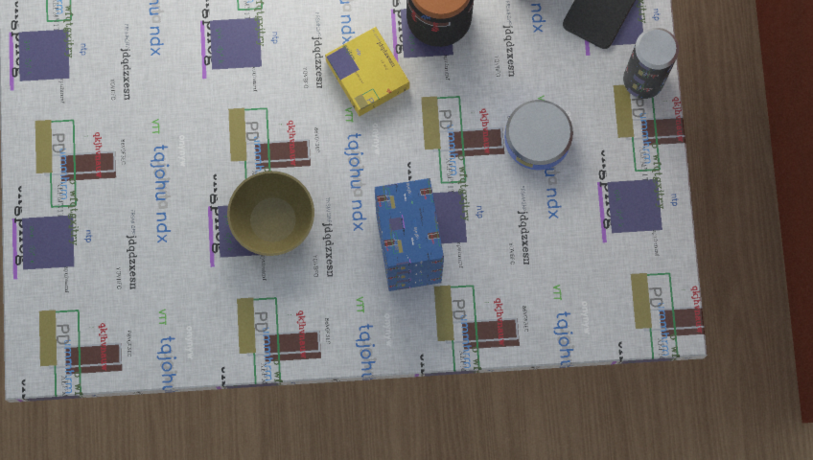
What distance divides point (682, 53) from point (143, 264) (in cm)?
128.6

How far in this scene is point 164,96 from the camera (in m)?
2.340

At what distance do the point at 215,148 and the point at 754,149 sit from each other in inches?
47.51

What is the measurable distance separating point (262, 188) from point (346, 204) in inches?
4.26

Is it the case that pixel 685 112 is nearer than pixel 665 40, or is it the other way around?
pixel 665 40

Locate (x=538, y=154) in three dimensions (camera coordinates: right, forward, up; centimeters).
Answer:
(16.5, 228.8, 9.4)

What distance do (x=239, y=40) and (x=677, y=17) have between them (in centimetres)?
112.8

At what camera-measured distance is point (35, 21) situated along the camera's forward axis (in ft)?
7.748

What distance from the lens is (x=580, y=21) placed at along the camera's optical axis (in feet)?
7.722

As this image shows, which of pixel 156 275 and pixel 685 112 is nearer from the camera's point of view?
pixel 156 275

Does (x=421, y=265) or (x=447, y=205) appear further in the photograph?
(x=447, y=205)

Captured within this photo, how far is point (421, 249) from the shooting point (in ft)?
7.018

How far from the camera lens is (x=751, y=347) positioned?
310.9cm

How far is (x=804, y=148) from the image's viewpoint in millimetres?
2939

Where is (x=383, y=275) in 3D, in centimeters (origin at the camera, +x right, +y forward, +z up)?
(-2.9, 229.0, -5.7)

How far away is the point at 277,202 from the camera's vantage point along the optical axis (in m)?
2.306

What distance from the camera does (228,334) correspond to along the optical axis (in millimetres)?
2274
